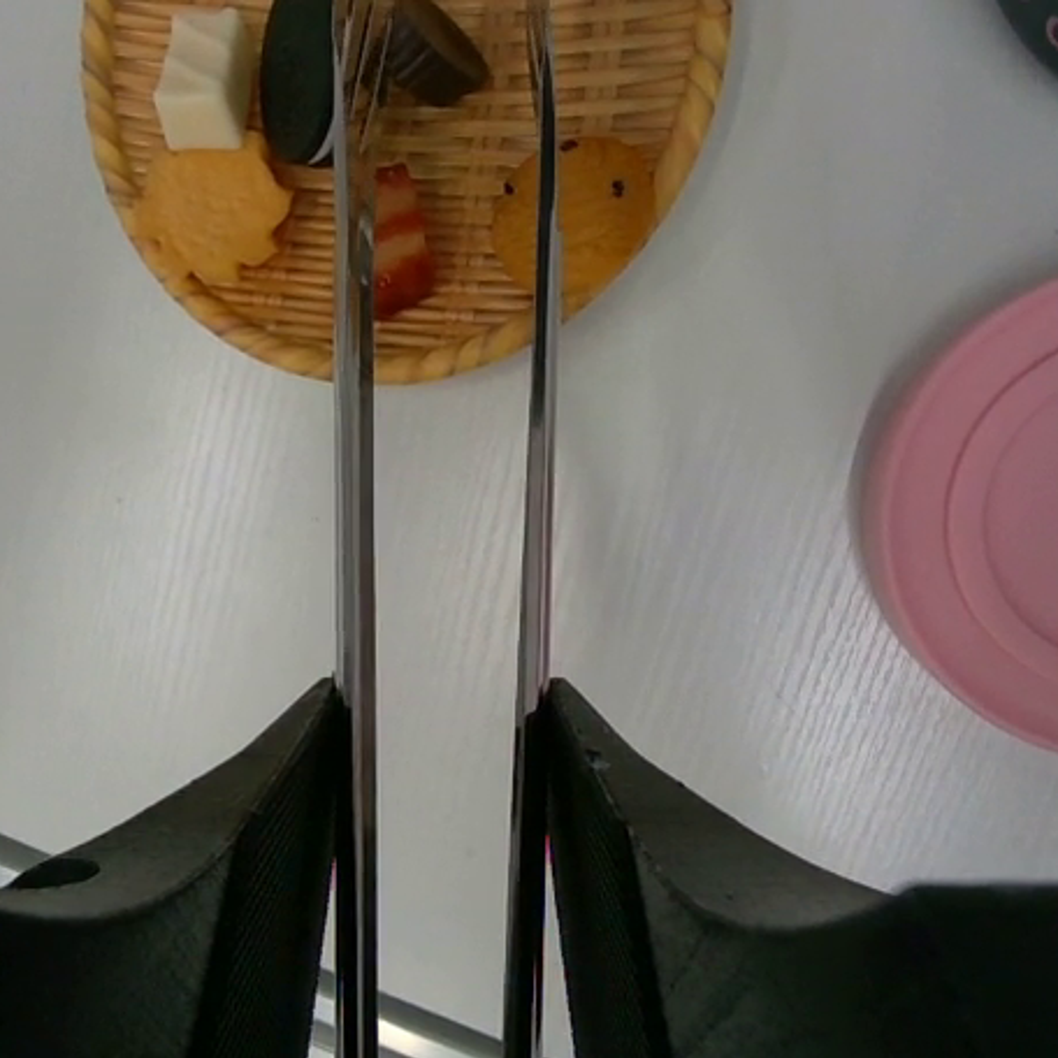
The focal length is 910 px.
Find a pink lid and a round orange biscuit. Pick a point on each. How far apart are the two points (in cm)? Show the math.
Pink lid: at (1035, 592), depth ≈ 22.0 cm
Round orange biscuit: at (609, 207), depth ≈ 22.1 cm
Offset across the image ≈ 14.0 cm
Depth offset = 22.1 - 22.0 = 0.1 cm
Distance = sqrt(offset across the image^2 + depth offset^2) = sqrt(14.0^2 + 0.1^2) = 14.0 cm
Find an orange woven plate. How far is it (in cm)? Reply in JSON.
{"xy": [639, 70], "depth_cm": 22.6}
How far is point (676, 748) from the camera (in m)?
0.264
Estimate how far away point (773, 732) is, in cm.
25.7
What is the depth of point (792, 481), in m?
0.246
